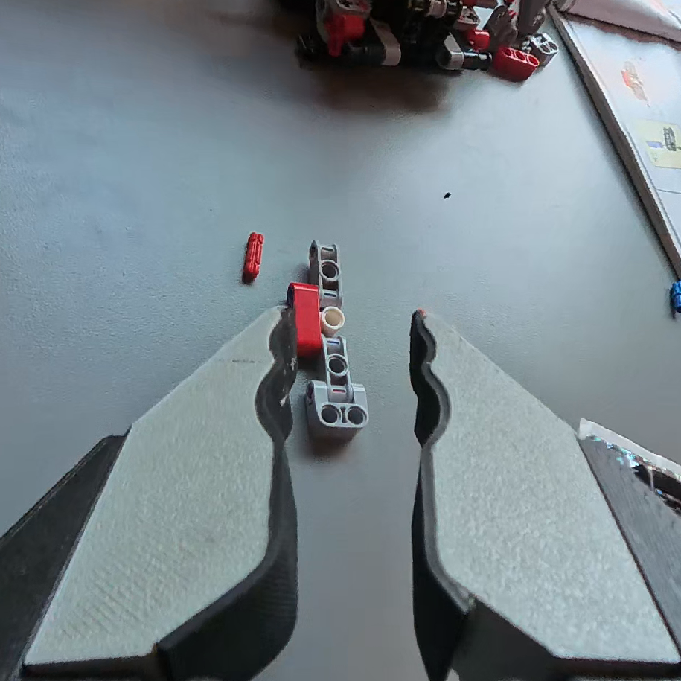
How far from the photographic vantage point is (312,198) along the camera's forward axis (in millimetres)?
213

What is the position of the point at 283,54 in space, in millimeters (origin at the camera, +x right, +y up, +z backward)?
(-21, 110, -241)

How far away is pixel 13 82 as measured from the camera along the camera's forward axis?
18.6 cm

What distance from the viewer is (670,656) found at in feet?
0.20

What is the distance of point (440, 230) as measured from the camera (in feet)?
0.76

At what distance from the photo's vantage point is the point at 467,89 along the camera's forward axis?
279 mm

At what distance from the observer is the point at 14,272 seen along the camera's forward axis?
0.524 ft

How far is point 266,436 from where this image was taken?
0.310 ft

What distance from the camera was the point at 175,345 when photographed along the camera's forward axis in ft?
0.55

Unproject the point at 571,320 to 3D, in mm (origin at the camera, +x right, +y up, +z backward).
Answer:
(93, 7, -237)

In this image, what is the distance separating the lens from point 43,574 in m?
0.07
